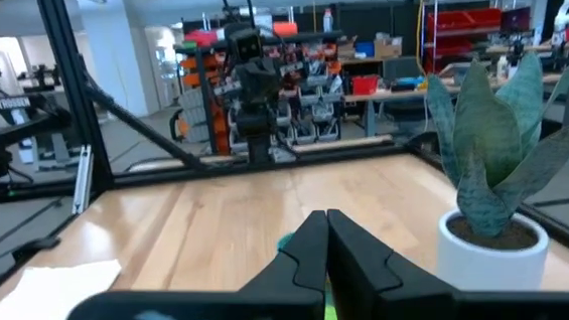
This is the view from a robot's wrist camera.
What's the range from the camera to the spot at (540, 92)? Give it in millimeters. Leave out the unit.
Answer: 261
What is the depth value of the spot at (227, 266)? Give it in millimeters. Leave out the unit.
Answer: 426
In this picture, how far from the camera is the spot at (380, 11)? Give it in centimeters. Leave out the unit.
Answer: 389.0
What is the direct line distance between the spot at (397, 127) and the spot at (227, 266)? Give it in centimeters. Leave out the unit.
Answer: 307.0
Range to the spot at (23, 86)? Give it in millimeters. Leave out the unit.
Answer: 3791
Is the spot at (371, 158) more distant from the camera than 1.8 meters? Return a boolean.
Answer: false
